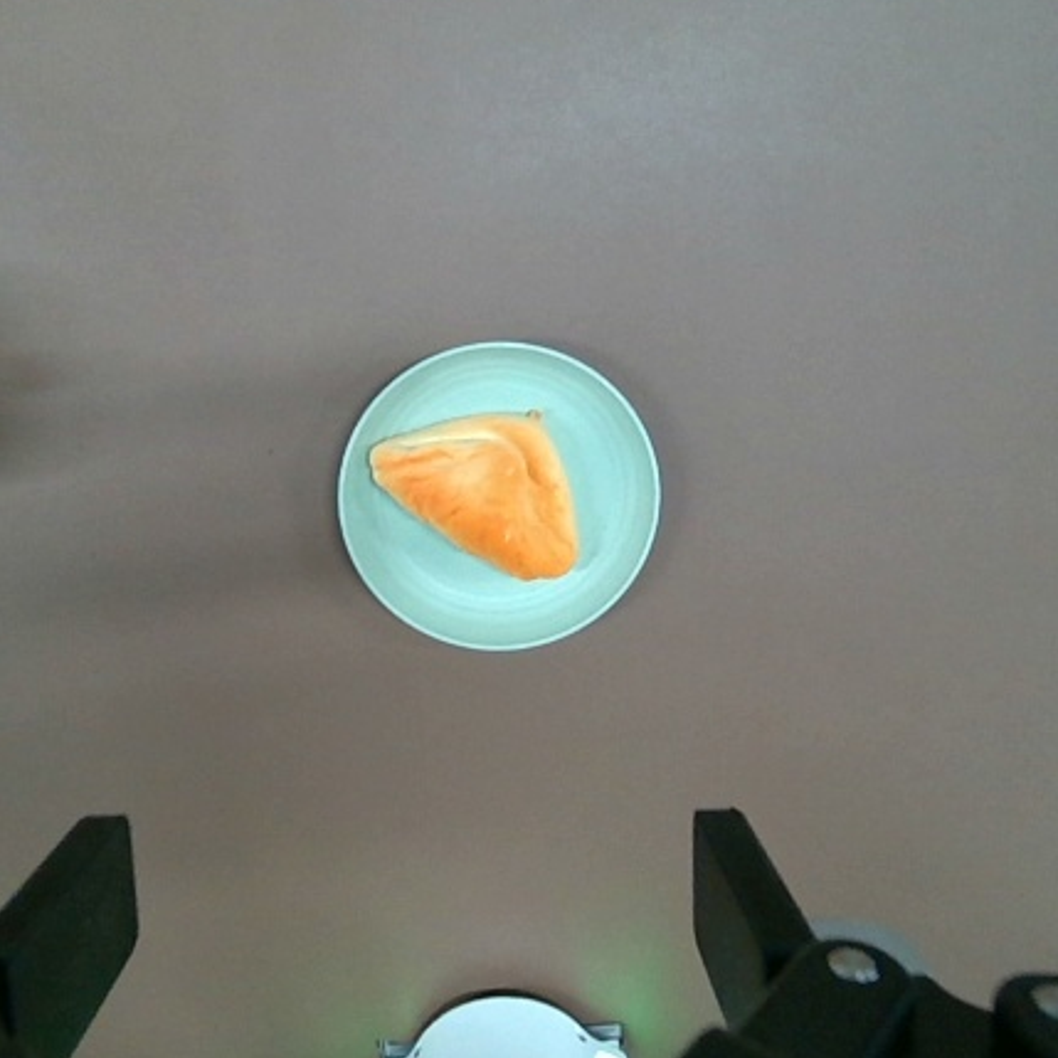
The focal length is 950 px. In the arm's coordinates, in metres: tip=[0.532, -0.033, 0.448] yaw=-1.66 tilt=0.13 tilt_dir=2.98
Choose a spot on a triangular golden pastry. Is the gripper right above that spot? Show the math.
Triangular golden pastry: pixel (477, 494)
Going straight down, the gripper lands at: (475, 377)
Offset right in the picture ≈ 0.001 m
Offset up in the picture ≈ -0.065 m
Picture right, in the arm's axes = (cos(yaw), sin(yaw)) = (cos(-1.66), sin(-1.66)) = (-0.089, -0.996)
Picture up, in the arm's axes = (-sin(yaw), cos(yaw)) = (0.996, -0.089)
Move = offset right × picture right + offset up × picture up = 0.001 × (-0.089, -0.996) + (-0.065) × (0.996, -0.089) = (-0.065, 0.005) m
Goal = tip + move = (0.532, -0.033) + (-0.065, 0.005) = (0.467, -0.028) m
Distance to move = √((-0.065)² + 0.005²) = 0.065 m
Lined up (within 0.02 m)? 0.065 ≥ 0.02, so no
